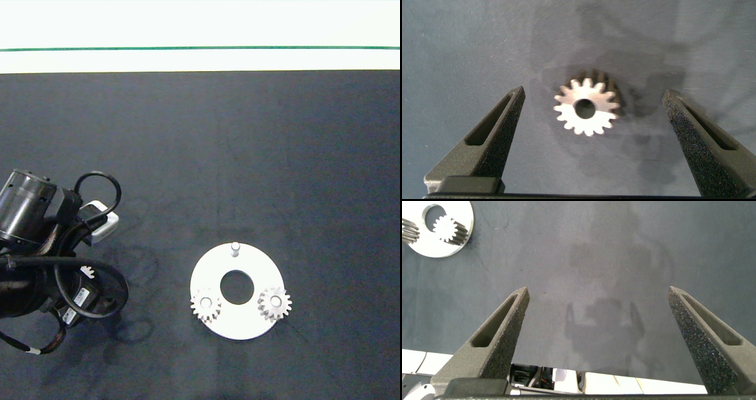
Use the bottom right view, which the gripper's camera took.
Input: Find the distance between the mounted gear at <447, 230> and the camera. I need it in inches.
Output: 11.3 inches from the camera.
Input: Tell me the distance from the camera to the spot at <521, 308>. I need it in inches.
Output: Estimated at 4.3 inches.
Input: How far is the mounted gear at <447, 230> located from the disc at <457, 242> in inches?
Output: They're about 0.9 inches apart.
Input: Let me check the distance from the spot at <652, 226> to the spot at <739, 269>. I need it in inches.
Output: Around 6.1 inches.
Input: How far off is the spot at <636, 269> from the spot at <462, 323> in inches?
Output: Around 12.8 inches, point to point.
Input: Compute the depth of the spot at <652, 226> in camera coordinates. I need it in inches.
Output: It's 11.6 inches away.
